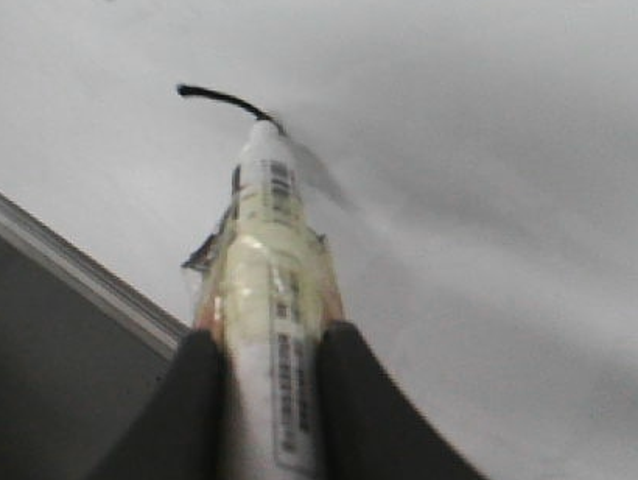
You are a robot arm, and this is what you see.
Need the farther of the spot at pixel (x=472, y=195) and the spot at pixel (x=196, y=75) from the camera.
Answer: the spot at pixel (x=196, y=75)
Estimate, in the real 3D scene, the distance from the spot at pixel (x=196, y=75) to the spot at pixel (x=498, y=133).
Answer: around 3.1 inches
Determine whether the spot at pixel (x=330, y=236) is positioned at a distance of less than 3.7 inches from the camera. Return a boolean.
Answer: false
